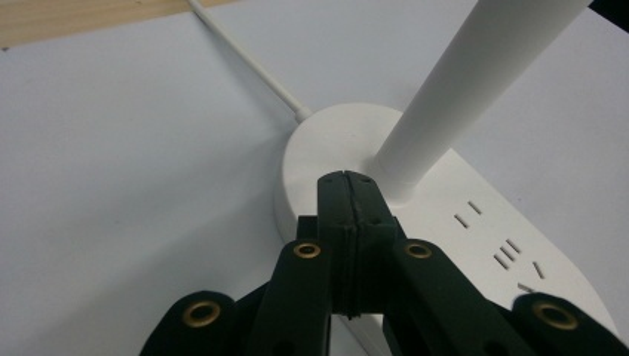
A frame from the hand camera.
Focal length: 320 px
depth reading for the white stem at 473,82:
3.6 inches
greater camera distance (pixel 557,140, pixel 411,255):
Pixel 557,140
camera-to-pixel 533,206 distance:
8.2 inches
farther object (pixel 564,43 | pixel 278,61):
Pixel 564,43
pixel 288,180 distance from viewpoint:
5.6 inches
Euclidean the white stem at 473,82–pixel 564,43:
13.9 inches
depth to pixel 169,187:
6.3 inches
